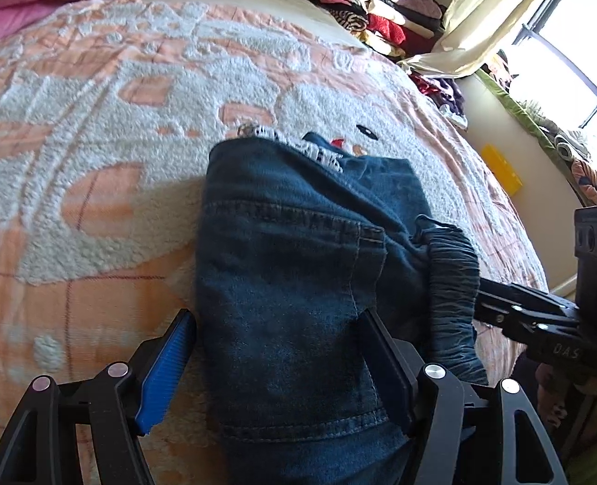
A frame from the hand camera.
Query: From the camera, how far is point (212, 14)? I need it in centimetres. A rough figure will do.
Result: 35 centimetres
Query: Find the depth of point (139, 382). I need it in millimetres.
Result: 64 millimetres
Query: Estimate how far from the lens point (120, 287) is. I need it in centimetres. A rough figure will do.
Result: 11 centimetres
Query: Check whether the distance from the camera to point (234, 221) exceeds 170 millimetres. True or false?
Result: false
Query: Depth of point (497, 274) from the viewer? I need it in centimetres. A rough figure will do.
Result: 27 centimetres
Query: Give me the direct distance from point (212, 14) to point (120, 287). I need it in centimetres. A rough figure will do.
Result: 48 centimetres
